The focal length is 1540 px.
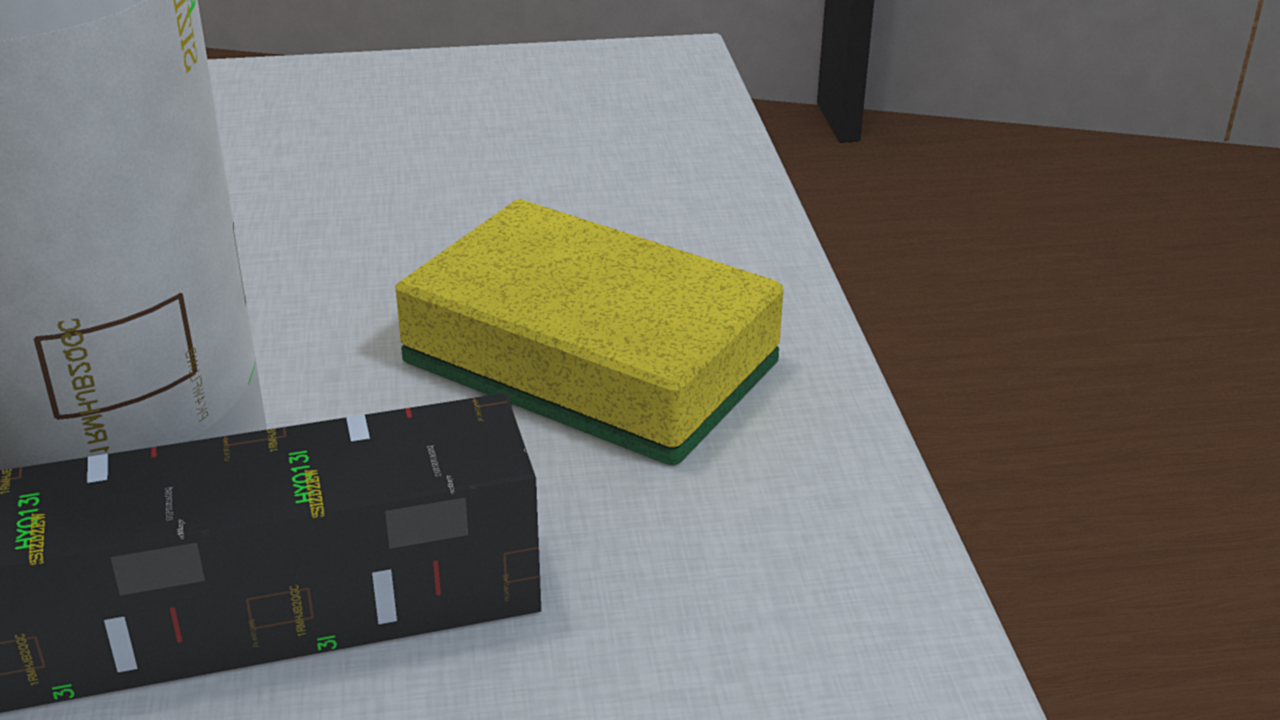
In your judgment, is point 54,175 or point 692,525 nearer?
point 54,175

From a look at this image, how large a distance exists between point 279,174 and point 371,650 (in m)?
0.27

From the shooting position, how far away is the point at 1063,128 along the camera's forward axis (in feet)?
8.51

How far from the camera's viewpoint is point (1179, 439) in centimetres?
189.2

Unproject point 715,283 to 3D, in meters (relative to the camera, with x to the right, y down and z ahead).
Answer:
(0.024, -0.024, 0.481)

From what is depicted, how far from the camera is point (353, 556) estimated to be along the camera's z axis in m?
0.38

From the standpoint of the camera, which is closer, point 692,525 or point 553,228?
point 692,525

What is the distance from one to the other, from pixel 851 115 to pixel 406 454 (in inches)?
86.92

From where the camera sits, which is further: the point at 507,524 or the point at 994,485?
the point at 994,485

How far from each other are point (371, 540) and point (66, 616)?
72mm

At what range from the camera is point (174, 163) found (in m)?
0.36

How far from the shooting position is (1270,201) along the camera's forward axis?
239.0 cm

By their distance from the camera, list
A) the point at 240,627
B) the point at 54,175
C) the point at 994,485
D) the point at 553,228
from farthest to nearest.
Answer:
the point at 994,485
the point at 553,228
the point at 240,627
the point at 54,175

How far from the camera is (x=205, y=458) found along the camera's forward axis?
0.38 meters

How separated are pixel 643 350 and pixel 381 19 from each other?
94.83 inches

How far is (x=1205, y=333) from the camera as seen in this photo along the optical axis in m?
2.09

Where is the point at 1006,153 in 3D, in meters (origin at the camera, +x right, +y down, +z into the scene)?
(0.598, -0.337, 2.516)

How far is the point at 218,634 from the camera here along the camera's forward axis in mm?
378

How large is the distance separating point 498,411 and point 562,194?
20.7 centimetres

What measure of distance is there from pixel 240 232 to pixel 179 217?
0.20 m

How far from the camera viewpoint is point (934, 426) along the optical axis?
6.267 ft

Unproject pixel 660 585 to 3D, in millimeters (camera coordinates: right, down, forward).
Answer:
(5, 60, 413)

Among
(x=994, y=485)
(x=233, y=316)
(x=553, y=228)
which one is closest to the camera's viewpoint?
(x=233, y=316)
